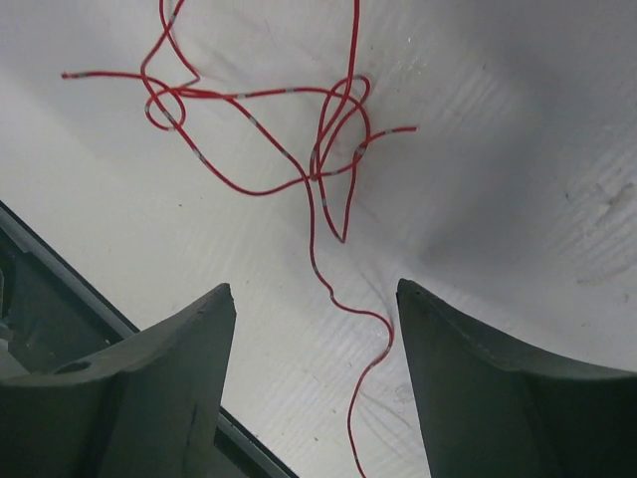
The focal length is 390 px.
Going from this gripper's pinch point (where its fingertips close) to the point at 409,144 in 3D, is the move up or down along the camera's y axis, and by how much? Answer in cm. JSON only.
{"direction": "up", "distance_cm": 5.4}

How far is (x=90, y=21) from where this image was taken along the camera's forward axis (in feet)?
0.618

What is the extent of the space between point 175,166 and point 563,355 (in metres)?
0.191

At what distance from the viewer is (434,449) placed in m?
0.107

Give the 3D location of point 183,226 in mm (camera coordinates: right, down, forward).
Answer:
(-74, -10, 210)

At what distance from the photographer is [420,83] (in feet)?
0.440

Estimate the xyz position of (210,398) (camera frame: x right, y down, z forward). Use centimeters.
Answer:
(-3.2, 4.5, 11.4)

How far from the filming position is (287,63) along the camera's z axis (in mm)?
152

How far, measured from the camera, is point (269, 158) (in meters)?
0.171

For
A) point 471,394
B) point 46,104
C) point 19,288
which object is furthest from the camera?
point 19,288

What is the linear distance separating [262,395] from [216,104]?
0.164 m

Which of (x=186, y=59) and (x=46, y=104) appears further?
(x=46, y=104)

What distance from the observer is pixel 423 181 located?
14.5 cm

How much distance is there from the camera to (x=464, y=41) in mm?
124

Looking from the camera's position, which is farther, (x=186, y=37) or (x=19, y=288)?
(x=19, y=288)

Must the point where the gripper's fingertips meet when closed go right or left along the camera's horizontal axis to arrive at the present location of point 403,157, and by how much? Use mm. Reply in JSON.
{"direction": "right", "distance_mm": 33}

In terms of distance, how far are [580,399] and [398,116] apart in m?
0.115

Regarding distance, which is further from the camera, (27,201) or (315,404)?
(27,201)

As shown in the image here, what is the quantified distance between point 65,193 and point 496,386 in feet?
0.885

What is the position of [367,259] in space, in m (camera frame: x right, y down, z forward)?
(0.021, 0.006, 0.167)

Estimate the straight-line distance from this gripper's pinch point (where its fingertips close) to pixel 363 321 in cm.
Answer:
4.1

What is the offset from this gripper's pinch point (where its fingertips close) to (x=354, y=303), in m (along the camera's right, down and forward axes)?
(0.017, 0.009, 0.029)

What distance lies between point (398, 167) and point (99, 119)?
167 mm

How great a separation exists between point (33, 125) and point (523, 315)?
11.30 inches

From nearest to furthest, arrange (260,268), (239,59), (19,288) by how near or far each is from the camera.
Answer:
(239,59), (260,268), (19,288)

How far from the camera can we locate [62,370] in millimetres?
74

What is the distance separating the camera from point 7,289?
31.7 centimetres
